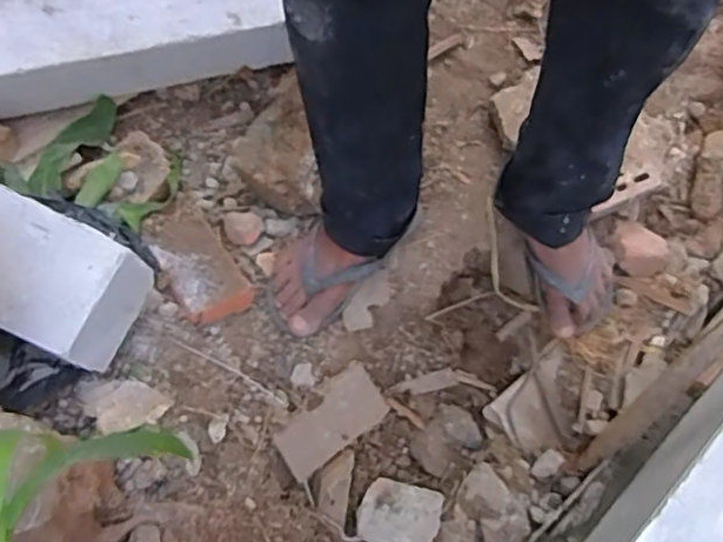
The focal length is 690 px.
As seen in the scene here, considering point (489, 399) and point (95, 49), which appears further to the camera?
point (489, 399)

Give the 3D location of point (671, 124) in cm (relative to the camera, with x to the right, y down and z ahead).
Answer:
(44.1, -20.5, 98.7)

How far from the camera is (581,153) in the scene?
71.4 cm

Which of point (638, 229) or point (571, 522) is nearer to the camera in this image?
point (571, 522)

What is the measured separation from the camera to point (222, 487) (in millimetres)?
718

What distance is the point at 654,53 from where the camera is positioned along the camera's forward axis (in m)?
0.61

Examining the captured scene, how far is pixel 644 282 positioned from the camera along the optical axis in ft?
3.03

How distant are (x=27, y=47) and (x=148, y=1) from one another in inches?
5.63

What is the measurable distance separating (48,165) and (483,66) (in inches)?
23.48

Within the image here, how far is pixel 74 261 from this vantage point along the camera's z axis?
66.9 centimetres

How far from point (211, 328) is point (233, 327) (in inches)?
1.14

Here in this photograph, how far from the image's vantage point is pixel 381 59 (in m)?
0.61

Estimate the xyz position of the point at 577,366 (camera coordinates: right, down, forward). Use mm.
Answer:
(284, 126, 891)

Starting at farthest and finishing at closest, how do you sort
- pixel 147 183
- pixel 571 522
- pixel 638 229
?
pixel 638 229 → pixel 147 183 → pixel 571 522

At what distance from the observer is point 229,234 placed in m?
0.87

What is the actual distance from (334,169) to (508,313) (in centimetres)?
36.9

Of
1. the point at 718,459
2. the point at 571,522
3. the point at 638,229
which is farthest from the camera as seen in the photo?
the point at 638,229

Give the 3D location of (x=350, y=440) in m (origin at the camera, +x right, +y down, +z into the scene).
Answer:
(-0.012, 0.204, 0.811)

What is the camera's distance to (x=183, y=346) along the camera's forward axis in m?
0.78

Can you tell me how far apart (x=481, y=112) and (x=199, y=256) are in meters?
0.44

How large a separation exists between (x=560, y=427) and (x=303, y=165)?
0.46 m

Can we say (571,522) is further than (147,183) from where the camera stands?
No

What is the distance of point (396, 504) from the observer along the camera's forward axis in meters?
0.81
